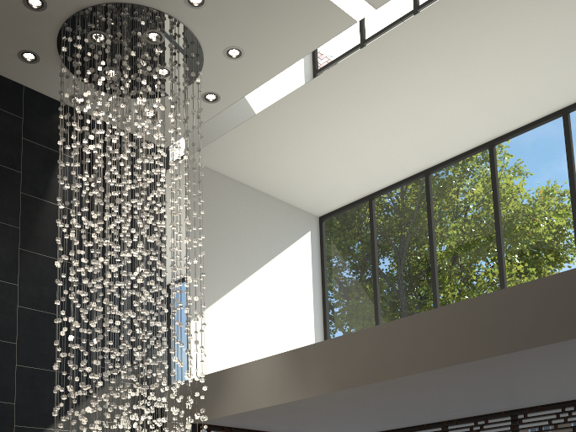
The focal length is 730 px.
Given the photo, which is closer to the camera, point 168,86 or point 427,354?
point 427,354

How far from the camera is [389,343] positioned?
6.09 metres

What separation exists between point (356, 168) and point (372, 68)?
188 cm

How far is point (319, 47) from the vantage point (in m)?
7.35

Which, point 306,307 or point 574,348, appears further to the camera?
point 306,307

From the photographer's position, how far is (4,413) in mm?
6251

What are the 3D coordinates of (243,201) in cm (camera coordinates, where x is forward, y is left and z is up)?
(947, 55, 16)

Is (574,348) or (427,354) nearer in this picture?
(574,348)

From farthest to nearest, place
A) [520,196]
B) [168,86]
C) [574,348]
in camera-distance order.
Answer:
[520,196] → [168,86] → [574,348]

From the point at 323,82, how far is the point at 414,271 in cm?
258

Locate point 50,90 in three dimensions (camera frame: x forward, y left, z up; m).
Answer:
(7.79, 2.32, 1.17)

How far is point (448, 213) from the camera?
8980 mm

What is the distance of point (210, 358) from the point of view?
8.19 metres

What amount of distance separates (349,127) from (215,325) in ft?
8.64

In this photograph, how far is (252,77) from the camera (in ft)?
25.3

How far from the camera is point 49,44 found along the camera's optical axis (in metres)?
7.20

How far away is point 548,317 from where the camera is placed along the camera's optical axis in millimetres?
5172

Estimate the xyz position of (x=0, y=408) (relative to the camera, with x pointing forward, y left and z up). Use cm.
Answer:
(624, 255, -165)

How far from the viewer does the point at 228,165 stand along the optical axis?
917 cm

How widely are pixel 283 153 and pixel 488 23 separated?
9.05 ft

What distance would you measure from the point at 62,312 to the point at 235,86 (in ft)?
9.47

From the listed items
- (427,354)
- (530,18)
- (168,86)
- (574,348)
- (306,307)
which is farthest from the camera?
(306,307)

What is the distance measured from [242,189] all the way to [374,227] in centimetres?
175
